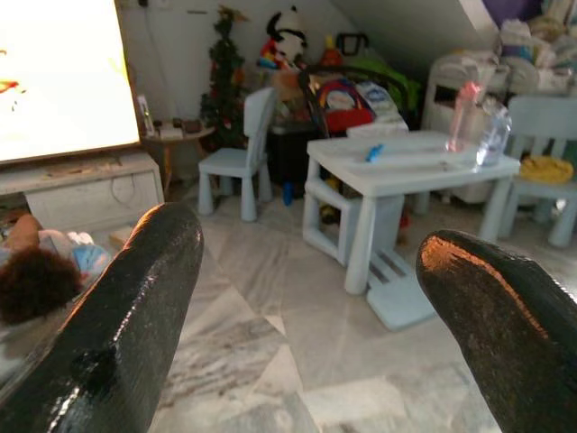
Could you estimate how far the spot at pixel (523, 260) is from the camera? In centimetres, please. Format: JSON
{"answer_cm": 7.4}

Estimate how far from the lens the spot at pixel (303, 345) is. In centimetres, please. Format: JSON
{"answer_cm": 117.3}

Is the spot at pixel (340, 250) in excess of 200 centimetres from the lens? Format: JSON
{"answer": false}

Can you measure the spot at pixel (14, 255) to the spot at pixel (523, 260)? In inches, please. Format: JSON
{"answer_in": 42.6}

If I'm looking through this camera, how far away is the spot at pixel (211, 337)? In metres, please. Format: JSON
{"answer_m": 1.194}

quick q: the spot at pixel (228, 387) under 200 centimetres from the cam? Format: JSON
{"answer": true}

